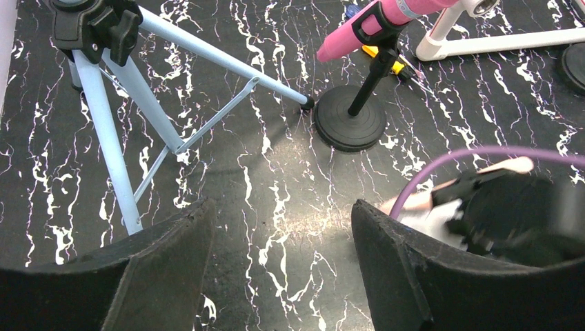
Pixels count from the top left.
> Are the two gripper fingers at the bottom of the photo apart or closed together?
Apart
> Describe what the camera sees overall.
Two dark gripper fingers reach in from the bottom over a black, marble-patterned surface. A pale blue tubular frame with black fittings stands on the left, and a pink tube-shaped object is held by a black stand with a round base near the top. On the right are a blurry dark object and a curved purple strand, with white tubular parts in the upper corner.
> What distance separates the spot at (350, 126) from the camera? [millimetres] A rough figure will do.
I'd say 445 mm.
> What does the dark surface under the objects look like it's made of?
It looks like black marble with white and gold veins, or a print of it.
